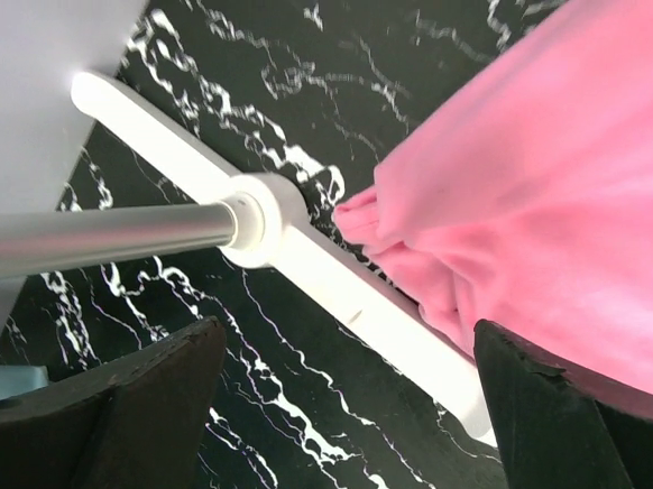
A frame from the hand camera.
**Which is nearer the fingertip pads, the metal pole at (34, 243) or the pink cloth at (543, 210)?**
the pink cloth

